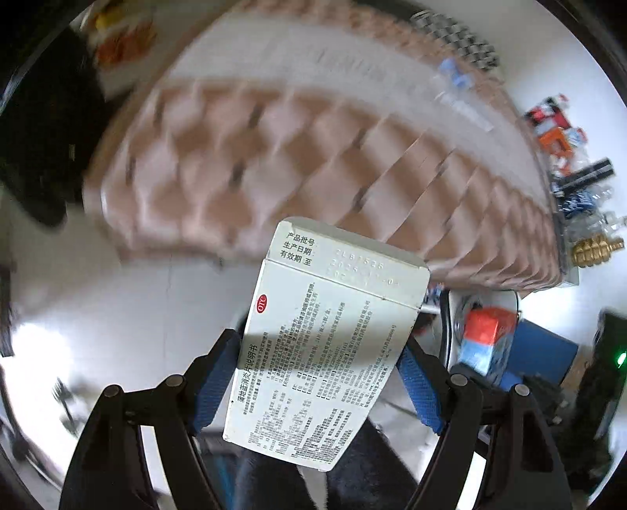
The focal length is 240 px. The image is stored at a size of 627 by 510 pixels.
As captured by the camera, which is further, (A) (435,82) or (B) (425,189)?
(A) (435,82)

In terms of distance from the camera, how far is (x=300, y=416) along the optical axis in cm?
12.1

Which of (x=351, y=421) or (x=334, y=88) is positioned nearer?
(x=351, y=421)

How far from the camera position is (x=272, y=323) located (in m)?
0.108

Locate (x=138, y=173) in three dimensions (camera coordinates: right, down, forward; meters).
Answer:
(-0.170, -0.090, 0.171)

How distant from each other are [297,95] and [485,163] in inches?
12.09

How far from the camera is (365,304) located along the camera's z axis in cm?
10.5

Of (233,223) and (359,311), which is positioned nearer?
(359,311)

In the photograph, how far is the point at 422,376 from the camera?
0.079 meters

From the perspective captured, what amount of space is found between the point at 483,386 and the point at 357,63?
416mm

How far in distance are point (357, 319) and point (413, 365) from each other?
0.033 m

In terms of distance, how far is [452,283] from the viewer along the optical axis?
1.193 feet

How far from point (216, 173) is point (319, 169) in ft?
0.313

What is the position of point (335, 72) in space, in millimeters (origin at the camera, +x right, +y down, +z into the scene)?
(27, -262, 245)

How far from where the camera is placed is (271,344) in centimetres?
11.0

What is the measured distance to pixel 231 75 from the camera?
21.0 cm

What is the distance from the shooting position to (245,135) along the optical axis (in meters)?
0.202

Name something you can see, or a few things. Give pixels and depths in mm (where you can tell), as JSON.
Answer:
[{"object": "white floor", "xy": [129, 314], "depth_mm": 719}, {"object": "white medicine box", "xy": [329, 337], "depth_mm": 108}, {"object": "black bag", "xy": [39, 130]}, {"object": "tan honeycomb cardboard table", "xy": [298, 165], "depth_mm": 210}]
